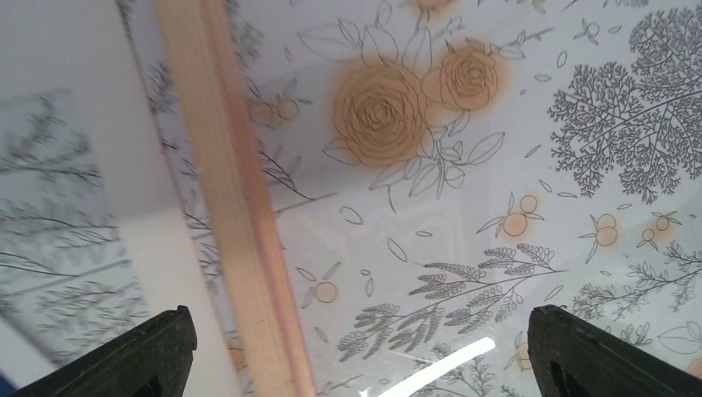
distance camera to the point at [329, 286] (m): 0.151
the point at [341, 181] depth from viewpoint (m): 0.148
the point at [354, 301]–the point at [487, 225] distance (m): 0.067
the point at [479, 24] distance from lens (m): 0.151
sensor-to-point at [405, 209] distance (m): 0.153
